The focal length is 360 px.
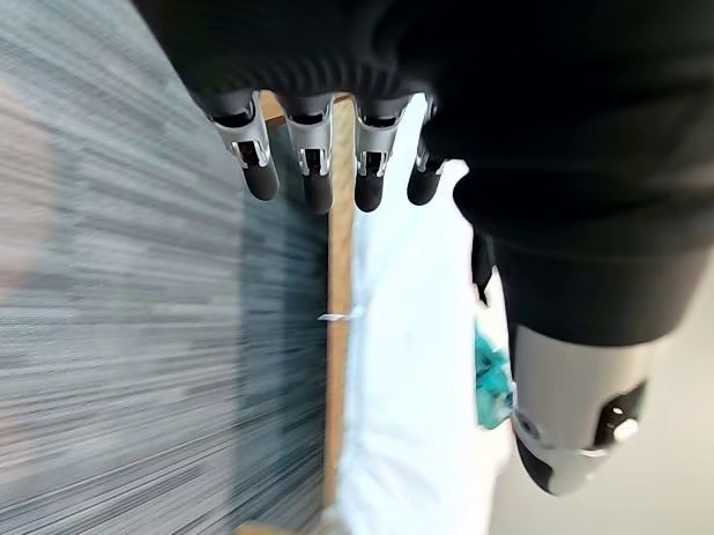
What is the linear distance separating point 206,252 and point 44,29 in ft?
1.514

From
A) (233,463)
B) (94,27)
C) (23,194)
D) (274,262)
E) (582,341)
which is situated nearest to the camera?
(582,341)

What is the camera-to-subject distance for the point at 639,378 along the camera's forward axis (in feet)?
0.240

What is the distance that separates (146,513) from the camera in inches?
27.63

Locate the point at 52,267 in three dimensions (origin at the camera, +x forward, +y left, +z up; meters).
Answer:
(0.601, 0.489, -0.001)

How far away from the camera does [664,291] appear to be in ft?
0.202

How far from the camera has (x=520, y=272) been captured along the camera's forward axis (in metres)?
0.072

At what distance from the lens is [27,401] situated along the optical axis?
557 millimetres

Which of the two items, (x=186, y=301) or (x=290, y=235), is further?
(x=290, y=235)

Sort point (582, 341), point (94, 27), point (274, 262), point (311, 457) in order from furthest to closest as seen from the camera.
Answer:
point (311, 457) > point (274, 262) > point (94, 27) > point (582, 341)

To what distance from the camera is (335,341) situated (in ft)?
2.883

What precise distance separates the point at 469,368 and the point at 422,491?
273mm

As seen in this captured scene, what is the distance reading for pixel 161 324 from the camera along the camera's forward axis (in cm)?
75.9

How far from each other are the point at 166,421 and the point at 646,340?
87.8 centimetres

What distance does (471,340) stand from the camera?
776 millimetres

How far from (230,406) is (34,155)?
639mm

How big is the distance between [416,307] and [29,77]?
77.7 centimetres

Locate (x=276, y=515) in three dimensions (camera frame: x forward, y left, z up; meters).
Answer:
(1.027, 0.232, -0.720)

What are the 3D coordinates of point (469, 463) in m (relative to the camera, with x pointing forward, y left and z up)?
(0.747, -0.240, -0.419)

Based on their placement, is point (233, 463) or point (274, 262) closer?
point (233, 463)

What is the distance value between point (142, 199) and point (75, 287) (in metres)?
0.211

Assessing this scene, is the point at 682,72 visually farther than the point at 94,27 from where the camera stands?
No

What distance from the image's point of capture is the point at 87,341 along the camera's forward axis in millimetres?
637
